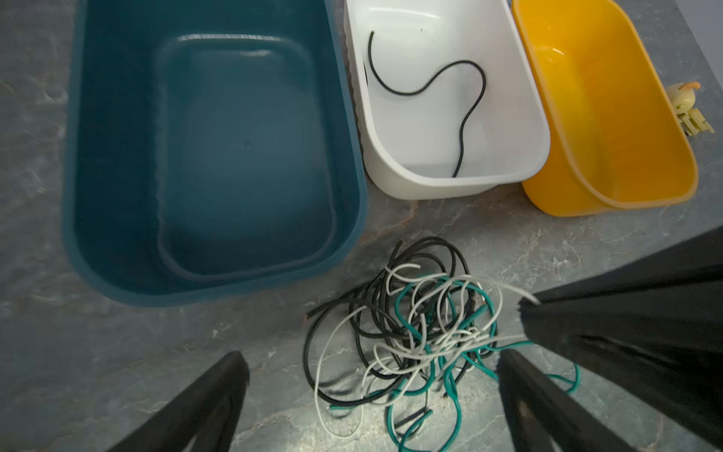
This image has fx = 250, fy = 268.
<question>If you covered the left half of this photo with your hand, would most of the teal bin at (x=211, y=156) still be visible?</question>
<answer>no</answer>
<question>Should the camera pan right to bring the yellow bin at (x=610, y=117) to the centre of the shot?</question>
<answer>yes</answer>
